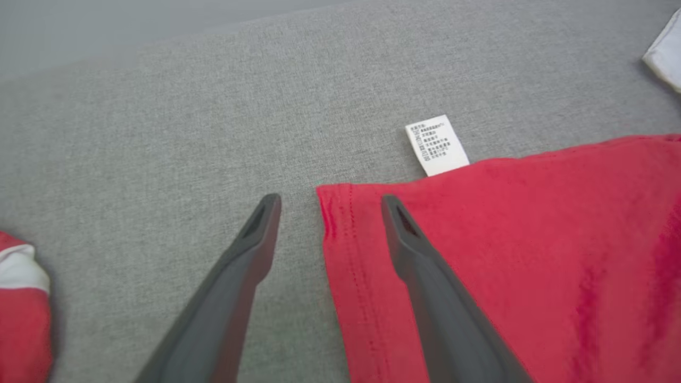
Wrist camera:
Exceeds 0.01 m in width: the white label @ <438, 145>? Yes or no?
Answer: Yes.
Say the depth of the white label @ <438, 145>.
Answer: I'd say 0.146 m.
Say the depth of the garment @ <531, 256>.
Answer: Looks like 0.130 m.
